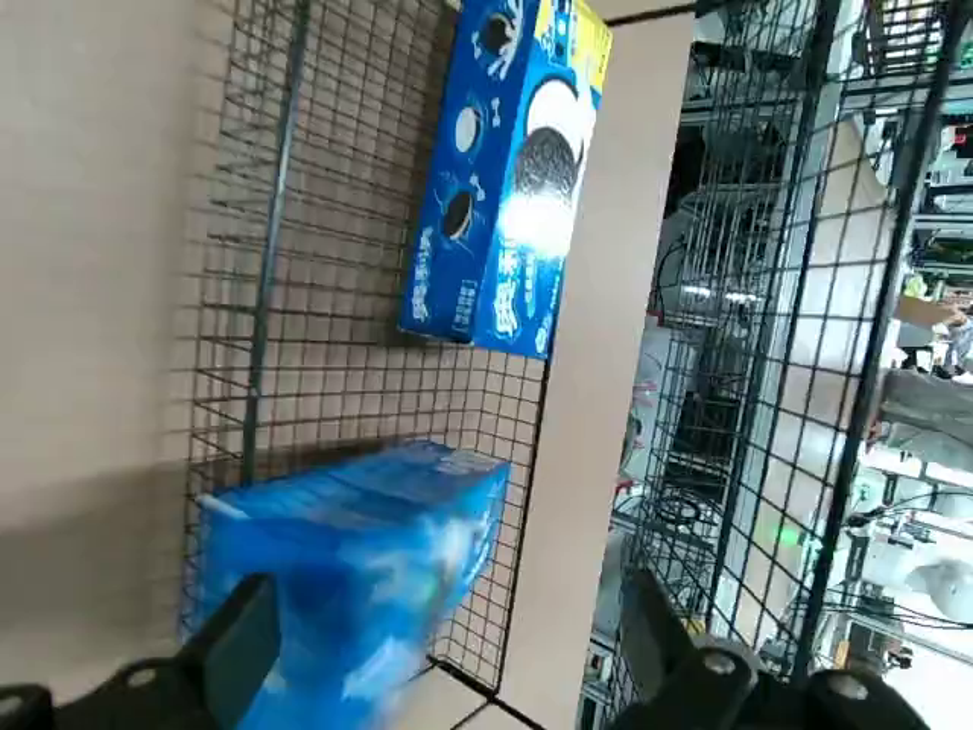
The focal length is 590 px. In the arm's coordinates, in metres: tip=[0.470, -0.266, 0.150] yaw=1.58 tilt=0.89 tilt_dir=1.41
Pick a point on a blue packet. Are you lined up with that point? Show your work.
Blue packet: pixel (348, 548)
Spot straight below the gripper: (359, 525)
Gap right in the picture ≈ -0.009 m
Gap up in the picture ≈ -0.001 m
Picture right, in the arm's axes = (cos(yaw), sin(yaw)) = (cos(1.58), sin(1.58)) = (-0.009, 1.000)
Picture up, in the arm's axes = (-sin(yaw), cos(yaw)) = (-1.000, -0.009)
Move = gap right × picture right + gap up × picture up = -0.009 × (-0.009, 1.000) + (-0.001) × (-1.000, -0.009) = (0.001, -0.009) m
New position = tip + move = (0.470, -0.266) + (0.001, -0.009) = (0.471, -0.275) m
Length of the move = √(0.001² + (-0.009)²) = 0.009 m
Lined up (within 0.02 m)? 0.009 < 0.02, so yes
